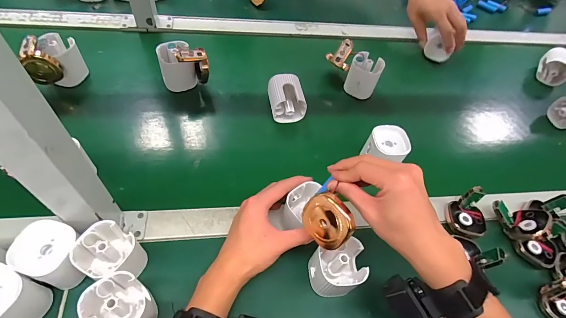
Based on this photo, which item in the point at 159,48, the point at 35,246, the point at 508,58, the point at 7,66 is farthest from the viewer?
the point at 508,58

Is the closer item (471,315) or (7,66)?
(7,66)

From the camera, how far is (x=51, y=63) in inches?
18.98

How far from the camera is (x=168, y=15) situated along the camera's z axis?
664 mm

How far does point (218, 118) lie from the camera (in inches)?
21.23

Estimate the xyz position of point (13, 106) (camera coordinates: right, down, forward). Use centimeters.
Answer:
(-17.5, -3.4, 20.4)

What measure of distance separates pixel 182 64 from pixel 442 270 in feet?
1.576

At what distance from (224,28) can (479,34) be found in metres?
0.790

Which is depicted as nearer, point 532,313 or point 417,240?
point 417,240

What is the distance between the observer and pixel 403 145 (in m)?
0.470

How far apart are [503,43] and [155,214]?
1049 millimetres

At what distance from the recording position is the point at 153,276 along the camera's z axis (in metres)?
0.373

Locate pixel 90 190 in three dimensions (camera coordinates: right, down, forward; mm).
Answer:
(-193, 31, 315)

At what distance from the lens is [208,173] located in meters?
0.478

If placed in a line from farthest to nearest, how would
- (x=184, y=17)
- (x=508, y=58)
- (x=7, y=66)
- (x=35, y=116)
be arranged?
(x=508, y=58) > (x=184, y=17) > (x=35, y=116) > (x=7, y=66)

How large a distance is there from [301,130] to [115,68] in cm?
36.1

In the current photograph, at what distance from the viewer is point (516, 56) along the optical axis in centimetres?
91.3

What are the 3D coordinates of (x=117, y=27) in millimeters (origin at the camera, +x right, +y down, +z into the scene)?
(-328, -261, 624)

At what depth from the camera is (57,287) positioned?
1.130ft

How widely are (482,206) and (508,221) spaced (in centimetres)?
3.9

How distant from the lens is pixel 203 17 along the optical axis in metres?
0.685

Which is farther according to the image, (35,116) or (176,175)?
(176,175)

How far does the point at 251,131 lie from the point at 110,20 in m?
0.394
